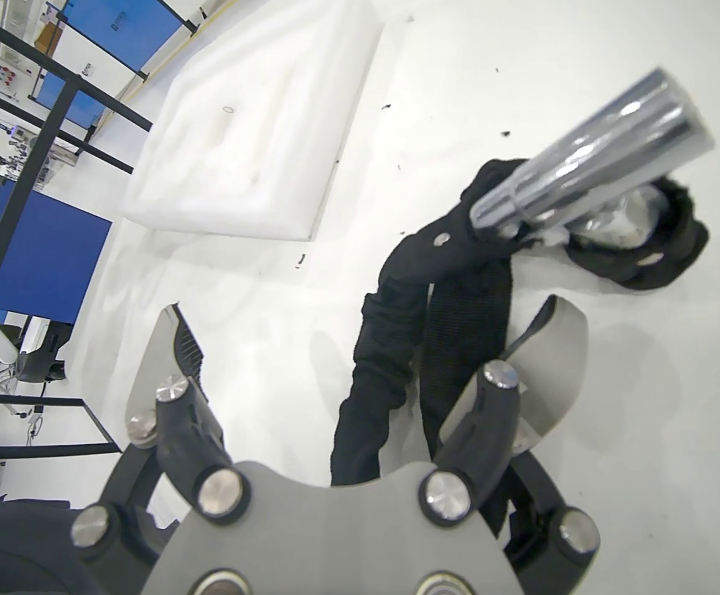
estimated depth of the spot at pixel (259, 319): 22.3 centimetres
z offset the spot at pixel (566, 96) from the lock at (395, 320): 2.1 centimetres
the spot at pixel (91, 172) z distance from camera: 372.5 centimetres
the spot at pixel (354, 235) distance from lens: 19.6 centimetres
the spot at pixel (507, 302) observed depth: 12.2 centimetres
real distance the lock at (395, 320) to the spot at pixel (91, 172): 542.3 centimetres
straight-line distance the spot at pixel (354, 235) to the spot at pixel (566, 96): 13.6 centimetres
